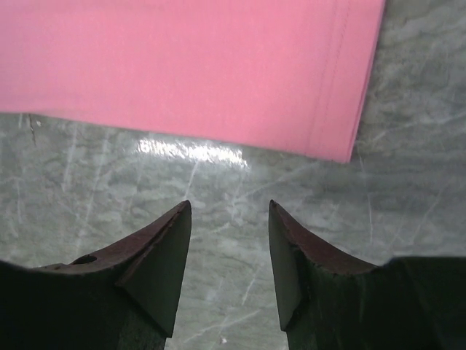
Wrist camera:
[INFO] remaining stroke from the gripper tips to the pink cloth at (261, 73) (cm): 7.4
[INFO] gripper lateral delta to the pink cloth (cm; use signs: + is left): -1.8
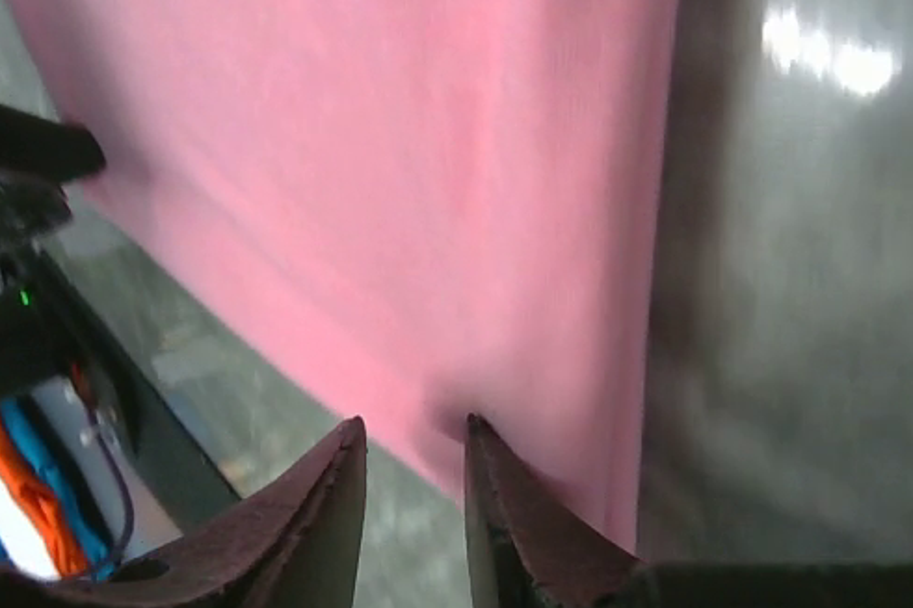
[INFO] remaining stroke from the gripper tips to the pink cloth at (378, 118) (cm): 3.4
[INFO] gripper lateral delta to the pink cloth (cm; count left as positive): 0.6
